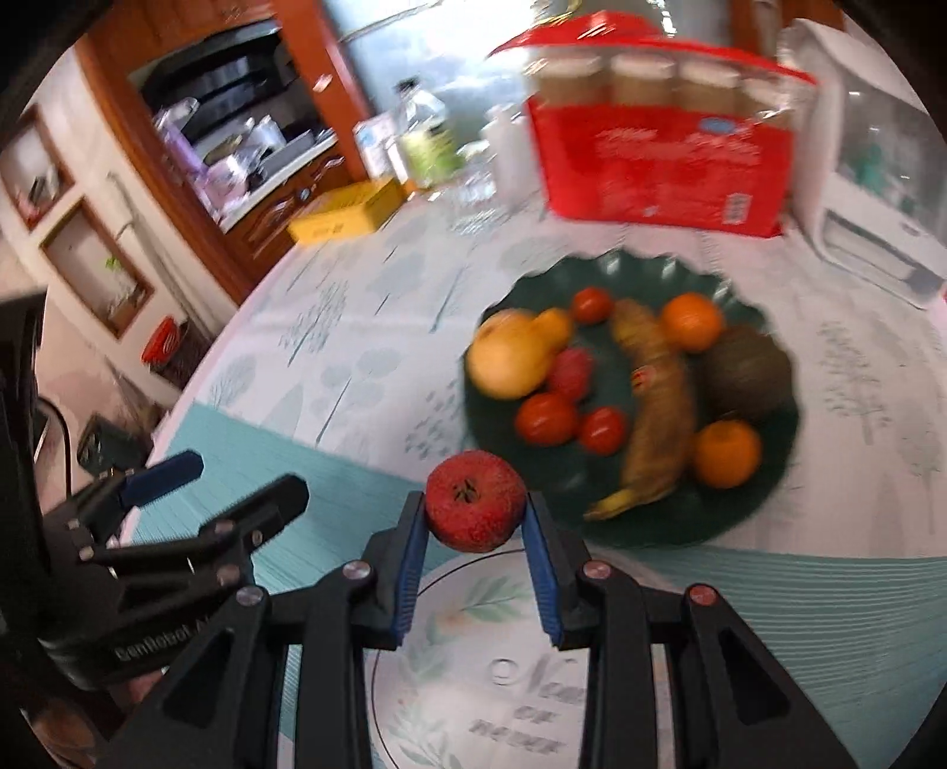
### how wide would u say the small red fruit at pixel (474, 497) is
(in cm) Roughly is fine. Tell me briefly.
About 3 cm.

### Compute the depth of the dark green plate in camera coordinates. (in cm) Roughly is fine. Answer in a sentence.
The depth is 21 cm.

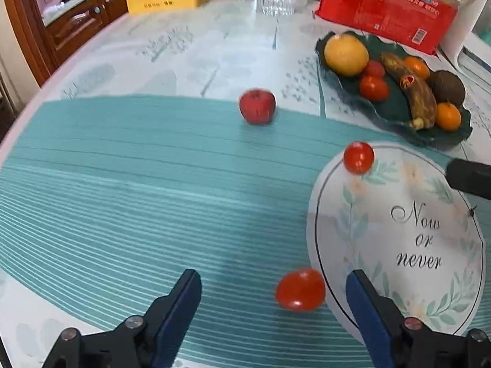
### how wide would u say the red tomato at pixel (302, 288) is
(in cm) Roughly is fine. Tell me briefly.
About 3 cm.

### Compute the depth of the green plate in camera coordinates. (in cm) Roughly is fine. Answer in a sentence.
The depth is 24 cm.

